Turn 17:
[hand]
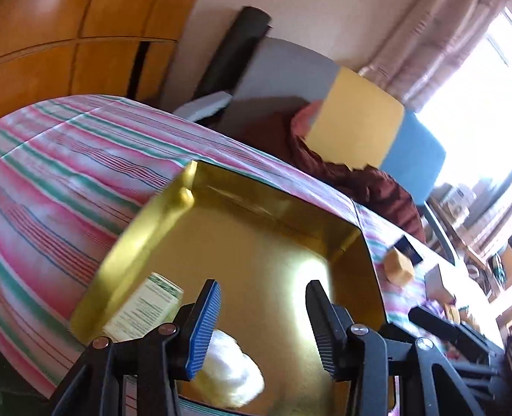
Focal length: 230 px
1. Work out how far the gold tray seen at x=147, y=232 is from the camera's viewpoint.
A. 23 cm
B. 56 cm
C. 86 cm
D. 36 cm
A. 23 cm
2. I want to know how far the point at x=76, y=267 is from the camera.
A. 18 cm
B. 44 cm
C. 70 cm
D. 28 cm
A. 18 cm
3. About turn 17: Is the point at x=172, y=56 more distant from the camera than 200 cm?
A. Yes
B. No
B. No
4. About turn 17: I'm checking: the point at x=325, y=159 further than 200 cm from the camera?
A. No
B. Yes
A. No
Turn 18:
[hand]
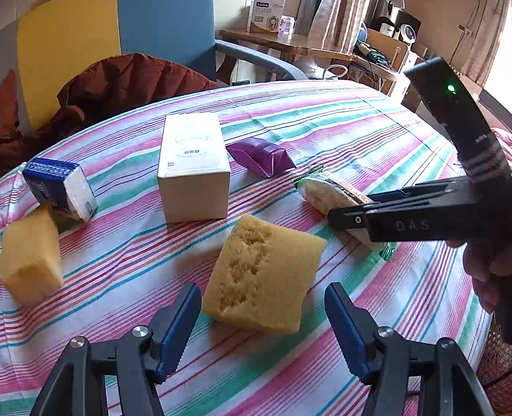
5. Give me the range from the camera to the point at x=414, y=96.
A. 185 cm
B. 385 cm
A. 185 cm
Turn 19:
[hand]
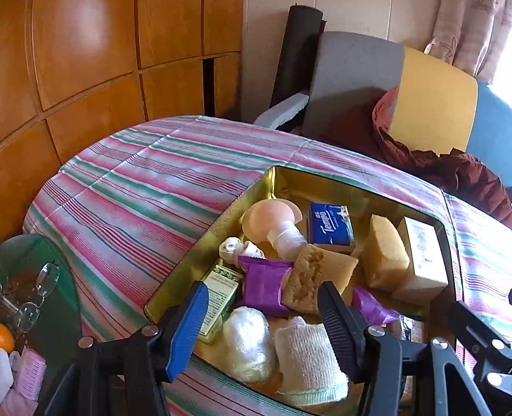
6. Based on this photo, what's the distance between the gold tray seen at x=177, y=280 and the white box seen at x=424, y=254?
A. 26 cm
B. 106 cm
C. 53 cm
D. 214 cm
A. 26 cm
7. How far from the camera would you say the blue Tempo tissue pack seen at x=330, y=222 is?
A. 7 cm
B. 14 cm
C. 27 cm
C. 27 cm
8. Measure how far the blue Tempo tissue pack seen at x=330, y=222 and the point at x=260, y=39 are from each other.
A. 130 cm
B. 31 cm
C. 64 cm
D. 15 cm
A. 130 cm
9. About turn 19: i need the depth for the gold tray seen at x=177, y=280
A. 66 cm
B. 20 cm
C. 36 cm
B. 20 cm
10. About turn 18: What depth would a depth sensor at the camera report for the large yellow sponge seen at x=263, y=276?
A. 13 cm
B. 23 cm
A. 13 cm
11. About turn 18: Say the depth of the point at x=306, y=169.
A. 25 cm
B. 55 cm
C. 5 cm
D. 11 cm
A. 25 cm
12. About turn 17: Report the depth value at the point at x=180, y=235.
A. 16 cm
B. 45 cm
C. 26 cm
C. 26 cm
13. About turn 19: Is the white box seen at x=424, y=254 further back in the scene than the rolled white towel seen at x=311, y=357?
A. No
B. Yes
B. Yes
